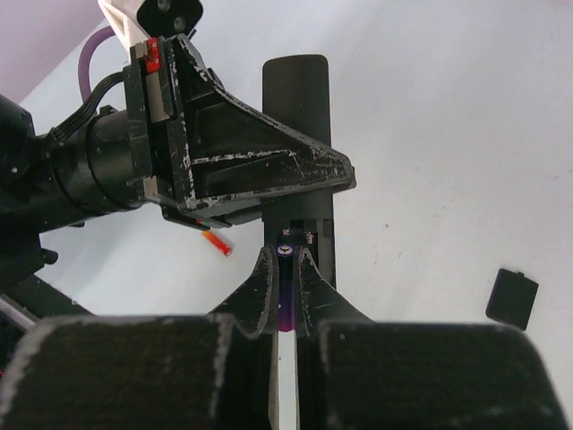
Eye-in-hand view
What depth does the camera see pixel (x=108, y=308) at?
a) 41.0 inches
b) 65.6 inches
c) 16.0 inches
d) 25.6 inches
c) 16.0 inches
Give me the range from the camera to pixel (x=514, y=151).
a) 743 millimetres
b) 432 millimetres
b) 432 millimetres
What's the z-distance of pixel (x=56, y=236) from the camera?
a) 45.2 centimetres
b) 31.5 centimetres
a) 45.2 centimetres
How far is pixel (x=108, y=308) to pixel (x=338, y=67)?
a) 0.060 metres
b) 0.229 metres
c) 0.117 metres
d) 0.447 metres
d) 0.447 metres
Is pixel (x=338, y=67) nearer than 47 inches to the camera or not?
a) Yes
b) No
a) Yes
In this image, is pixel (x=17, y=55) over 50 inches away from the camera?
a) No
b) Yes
a) No
